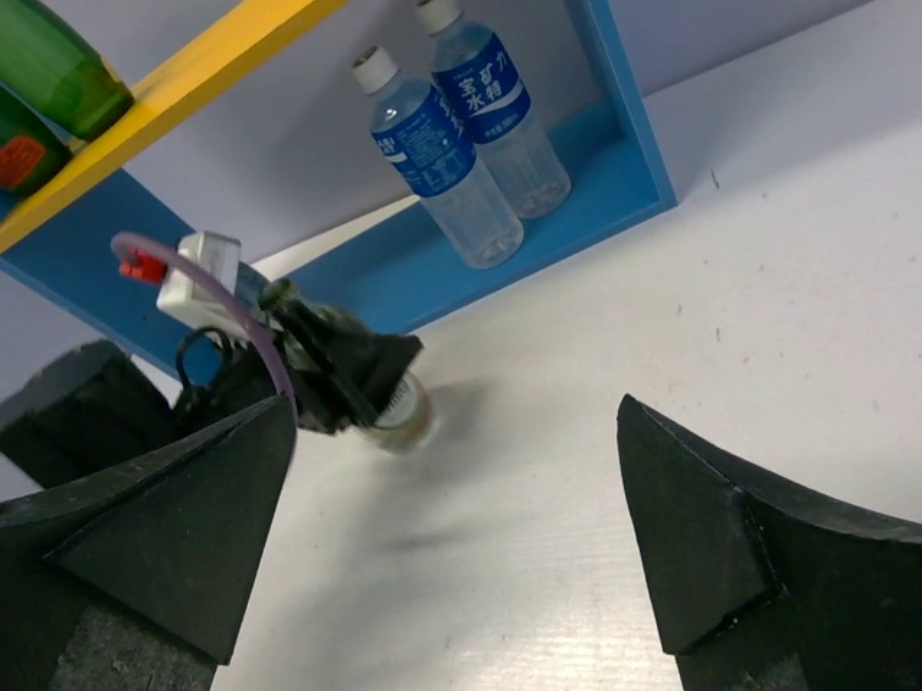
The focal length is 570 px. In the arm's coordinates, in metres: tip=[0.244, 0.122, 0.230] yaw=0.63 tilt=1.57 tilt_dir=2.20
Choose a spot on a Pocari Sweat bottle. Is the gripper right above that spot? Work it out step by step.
Pocari Sweat bottle: pixel (418, 133)
Going straight down, the gripper lands at: (685, 618)
Error right in the picture ≈ -0.086 m
Error up in the picture ≈ 0.315 m
Picture right, in the arm's axes = (cos(yaw), sin(yaw)) = (cos(0.63), sin(0.63)) = (0.808, 0.589)
Picture up, in the arm's axes = (-sin(yaw), cos(yaw)) = (-0.589, 0.808)
Move = error right * picture right + error up * picture up = -0.086 * (0.808, 0.589) + 0.315 * (-0.589, 0.808) = (-0.255, 0.204) m
Goal = tip + move = (0.244, 0.122) + (-0.255, 0.204) = (-0.011, 0.326) m
Distance to move = sqrt((-0.255)^2 + 0.204^2) = 0.327 m
Lined up (within 0.02 m)? 0.327 >= 0.02, so no
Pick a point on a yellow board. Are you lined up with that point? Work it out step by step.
Yellow board: pixel (257, 28)
Going straight down, the gripper lands at: (685, 618)
Error right in the picture ≈ -0.143 m
Error up in the picture ≈ 0.333 m
Picture right, in the arm's axes = (cos(yaw), sin(yaw)) = (cos(0.63), sin(0.63)) = (0.808, 0.589)
Picture up, in the arm's axes = (-sin(yaw), cos(yaw)) = (-0.589, 0.808)
Move = error right * picture right + error up * picture up = -0.143 * (0.808, 0.589) + 0.333 * (-0.589, 0.808) = (-0.312, 0.185) m
Goal = tip + move = (0.244, 0.122) + (-0.312, 0.185) = (-0.068, 0.307) m
Distance to move = sqrt((-0.312)^2 + 0.185^2) = 0.363 m
Lined up (within 0.02 m)? 0.363 >= 0.02, so no
